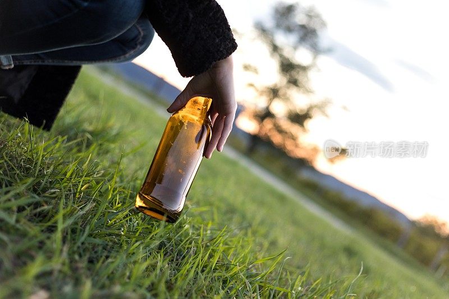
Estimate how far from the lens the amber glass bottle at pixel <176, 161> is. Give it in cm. Approximately 88.2 centimeters.
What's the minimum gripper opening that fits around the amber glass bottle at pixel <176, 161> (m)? Approximately 0.064 meters.
